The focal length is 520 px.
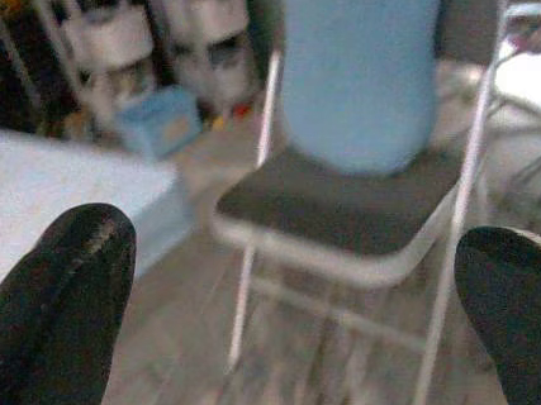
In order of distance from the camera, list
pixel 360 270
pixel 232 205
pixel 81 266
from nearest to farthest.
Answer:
pixel 81 266, pixel 360 270, pixel 232 205

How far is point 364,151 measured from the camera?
860 millimetres

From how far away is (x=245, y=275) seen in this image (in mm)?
1064

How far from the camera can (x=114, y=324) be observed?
0.093 metres

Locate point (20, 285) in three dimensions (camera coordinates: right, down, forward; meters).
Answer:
(-0.035, 0.011, 0.070)

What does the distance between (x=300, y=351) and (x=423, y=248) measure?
44.5 centimetres

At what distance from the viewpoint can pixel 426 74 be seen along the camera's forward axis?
0.801 m

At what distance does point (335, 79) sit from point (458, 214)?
29.7cm

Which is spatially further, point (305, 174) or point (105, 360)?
point (305, 174)

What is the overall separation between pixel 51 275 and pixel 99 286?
0.011m

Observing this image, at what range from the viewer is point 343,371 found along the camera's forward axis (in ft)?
3.387

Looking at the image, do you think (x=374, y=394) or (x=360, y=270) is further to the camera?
(x=374, y=394)

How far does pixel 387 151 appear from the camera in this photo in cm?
84.5

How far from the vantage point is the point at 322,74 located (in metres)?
0.872

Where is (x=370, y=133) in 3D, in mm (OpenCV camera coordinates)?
(163, -113, 845)

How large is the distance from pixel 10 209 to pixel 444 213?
0.627 metres

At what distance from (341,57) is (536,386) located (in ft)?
2.676

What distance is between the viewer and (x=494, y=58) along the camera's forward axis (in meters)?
0.775

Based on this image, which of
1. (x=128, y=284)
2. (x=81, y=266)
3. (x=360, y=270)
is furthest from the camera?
(x=360, y=270)

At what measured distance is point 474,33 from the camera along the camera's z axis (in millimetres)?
786

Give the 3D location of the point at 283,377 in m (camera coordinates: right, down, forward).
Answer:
(0.025, 0.360, 1.045)

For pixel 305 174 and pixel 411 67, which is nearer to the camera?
pixel 411 67

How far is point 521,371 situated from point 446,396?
0.972m
